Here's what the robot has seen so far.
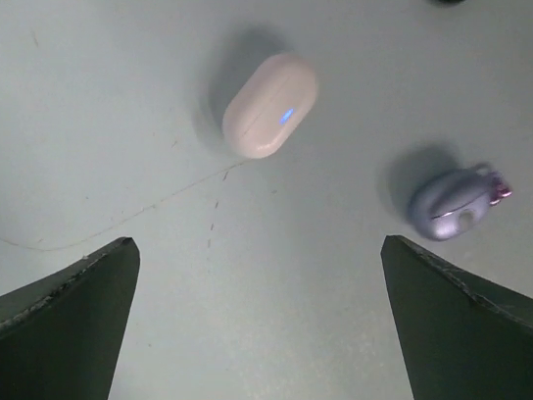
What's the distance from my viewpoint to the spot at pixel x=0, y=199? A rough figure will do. 23 cm.
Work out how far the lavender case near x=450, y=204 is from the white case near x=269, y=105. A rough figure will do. 15 cm.
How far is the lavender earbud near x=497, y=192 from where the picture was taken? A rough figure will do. 33 cm.
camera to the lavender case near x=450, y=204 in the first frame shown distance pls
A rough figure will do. 30 cm.
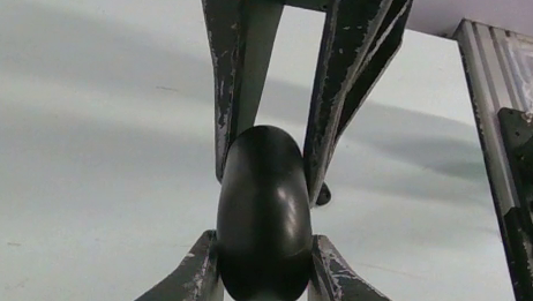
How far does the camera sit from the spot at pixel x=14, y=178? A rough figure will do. 46 cm.
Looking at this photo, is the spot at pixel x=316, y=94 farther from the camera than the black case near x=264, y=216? Yes.
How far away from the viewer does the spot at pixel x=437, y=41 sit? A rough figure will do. 76 cm.
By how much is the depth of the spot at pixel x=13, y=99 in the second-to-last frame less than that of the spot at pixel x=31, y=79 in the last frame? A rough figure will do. 33 cm.
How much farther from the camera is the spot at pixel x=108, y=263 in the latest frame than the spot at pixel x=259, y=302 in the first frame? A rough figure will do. 12 cm.
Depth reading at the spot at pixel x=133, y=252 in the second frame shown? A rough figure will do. 43 cm.
